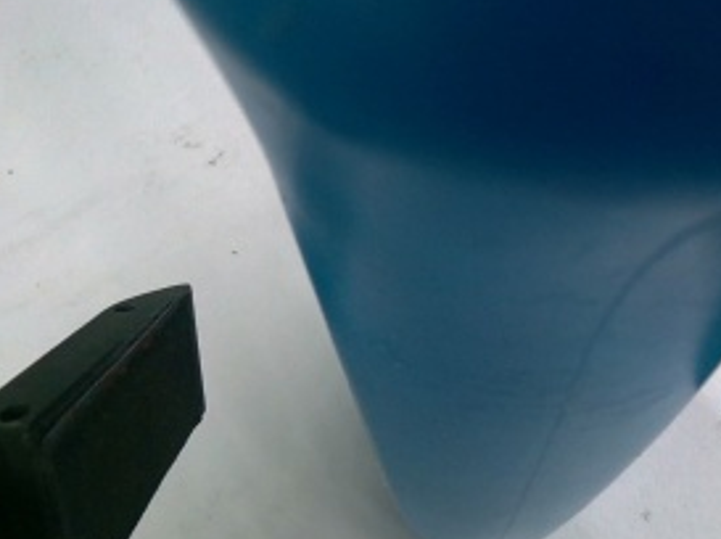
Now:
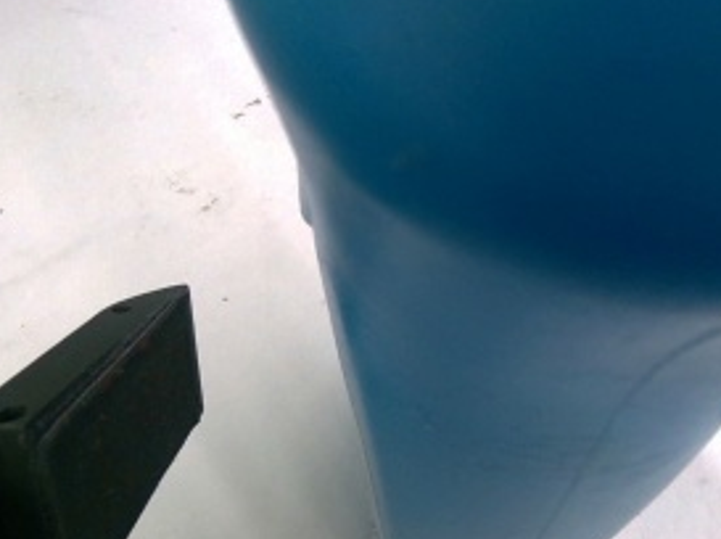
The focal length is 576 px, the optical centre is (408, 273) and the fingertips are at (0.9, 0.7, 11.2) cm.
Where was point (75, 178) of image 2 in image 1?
[81, 136]
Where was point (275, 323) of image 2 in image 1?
[284, 276]
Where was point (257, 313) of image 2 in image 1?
[266, 264]
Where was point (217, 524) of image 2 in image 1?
[235, 472]
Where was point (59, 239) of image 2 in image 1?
[69, 198]
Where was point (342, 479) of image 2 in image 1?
[353, 428]
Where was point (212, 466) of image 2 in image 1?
[227, 416]
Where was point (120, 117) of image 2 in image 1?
[122, 72]
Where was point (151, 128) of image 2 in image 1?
[154, 82]
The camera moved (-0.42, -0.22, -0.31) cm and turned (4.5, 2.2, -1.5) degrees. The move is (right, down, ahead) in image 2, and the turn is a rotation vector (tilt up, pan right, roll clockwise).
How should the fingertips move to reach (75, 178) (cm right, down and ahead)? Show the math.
In image 1: (81, 136)
Lens distortion: small
Without the rotation = (81, 136) rotated by (-4.5, -2.2, 1.5) degrees = (60, 172)
Disparity in x = 60 − 75 = -15 px
Pixels from centre = 60 − 408 = -348 px
Depth = (focal length × move right − pixels from centre × move ahead) ÷ disparity = (576 × (-0.42) − (-348) × (-0.31)) ÷ (-15) = (-241.92 − 107.88) ÷ (-15) = -349.8 ÷ (-15) = 23.3 cm
Right of the camera = (x − centre x) × depth ÷ focal length = (75 − 408) × 23.3 ÷ 576 = -13.5 cm
Down from the camera = (y − centre y) × depth ÷ focal length = (178 − 273) × 23.3 ÷ 576 = -3.8 cm
Offset = (right, down, depth) − fingertips = (-13.5, -3.8, 23.3) − (0.9, 0.7, 11.2) = (-14.4, -4.5, 12.1) cm
Between the fingers? no
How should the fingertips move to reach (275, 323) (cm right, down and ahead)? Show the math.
In image 1: (284, 276)
Lens distortion: small
Without the rotation = (284, 276) rotated by (-4.5, -2.2, 1.5) degrees = (260, 318)
Disparity in x = 260 − 275 = -15 px
Pixels from centre = 260 − 408 = -148 px
Depth = (focal length × move right − pixels from centre × move ahead) ÷ disparity = (576 × (-0.42) − (-148) × (-0.31)) ÷ (-15) = (-241.92 − 45.88) ÷ (-15) = -287.8 ÷ (-15) = 19.2 cm
Right of the camera = (x − centre x) × depth ÷ focal length = (275 − 408) × 19.2 ÷ 576 = -4.4 cm
Down from the camera = (y − centre y) × depth ÷ focal length = (323 − 273) × 19.2 ÷ 576 = 1.7 cm
Offset = (right, down, depth) − fingertips = (-4.4, 1.7, 19.2) − (0.9, 0.7, 11.2) = (-5.3, 1.0, 8.0) cm
Between the fingers? no
